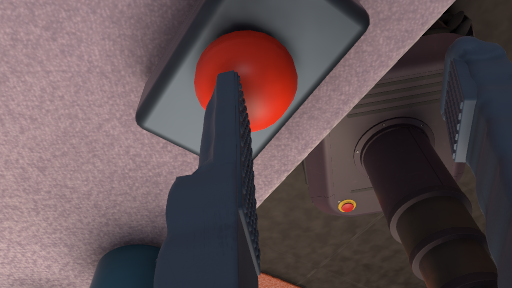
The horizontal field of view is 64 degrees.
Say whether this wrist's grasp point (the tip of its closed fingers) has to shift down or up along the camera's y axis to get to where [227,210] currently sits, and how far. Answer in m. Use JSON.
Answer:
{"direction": "down", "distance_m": 0.040}

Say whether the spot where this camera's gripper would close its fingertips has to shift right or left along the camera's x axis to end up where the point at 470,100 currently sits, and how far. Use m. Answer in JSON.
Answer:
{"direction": "right", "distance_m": 0.082}

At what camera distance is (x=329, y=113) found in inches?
11.94

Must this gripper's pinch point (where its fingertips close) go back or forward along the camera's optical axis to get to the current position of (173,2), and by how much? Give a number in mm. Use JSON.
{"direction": "forward", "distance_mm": 46}

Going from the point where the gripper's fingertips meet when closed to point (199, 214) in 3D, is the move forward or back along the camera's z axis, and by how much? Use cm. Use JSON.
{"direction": "back", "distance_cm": 8.4}

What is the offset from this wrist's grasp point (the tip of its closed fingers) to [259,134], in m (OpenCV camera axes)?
(0.007, 0.016, 0.047)

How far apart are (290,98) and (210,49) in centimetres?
4.8

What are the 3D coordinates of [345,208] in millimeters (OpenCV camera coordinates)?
(241, 174, 1103)

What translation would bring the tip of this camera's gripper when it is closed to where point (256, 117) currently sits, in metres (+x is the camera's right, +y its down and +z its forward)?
(0.005, 0.008, 0.007)

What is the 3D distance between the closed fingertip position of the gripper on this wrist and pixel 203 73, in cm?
2.6

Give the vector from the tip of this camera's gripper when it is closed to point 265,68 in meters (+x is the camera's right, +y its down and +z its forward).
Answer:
(0.010, -0.015, -0.004)

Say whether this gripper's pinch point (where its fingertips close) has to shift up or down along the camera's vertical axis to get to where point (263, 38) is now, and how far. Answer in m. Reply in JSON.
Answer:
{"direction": "up", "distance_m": 0.032}

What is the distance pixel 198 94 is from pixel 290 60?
52 mm

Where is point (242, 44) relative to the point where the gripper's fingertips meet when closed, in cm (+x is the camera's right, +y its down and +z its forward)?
(-0.1, -2.8, -0.1)

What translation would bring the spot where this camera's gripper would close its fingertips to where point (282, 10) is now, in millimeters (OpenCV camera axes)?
(18, -45, 2)

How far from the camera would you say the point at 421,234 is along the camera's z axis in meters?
0.738

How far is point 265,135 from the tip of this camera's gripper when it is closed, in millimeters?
51

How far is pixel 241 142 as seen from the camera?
150 millimetres

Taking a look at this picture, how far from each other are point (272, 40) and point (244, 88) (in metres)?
0.031

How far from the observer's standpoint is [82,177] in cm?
32.7
